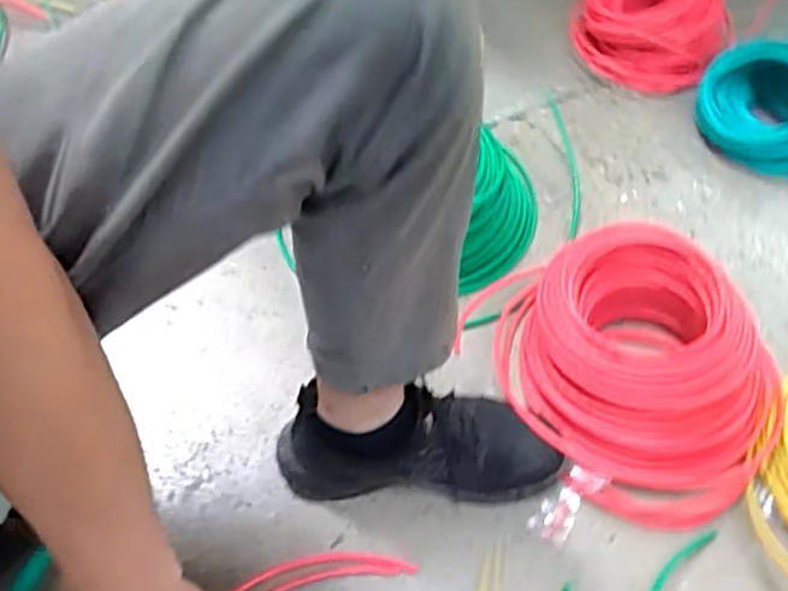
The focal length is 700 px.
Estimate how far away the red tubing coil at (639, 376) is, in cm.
73.6
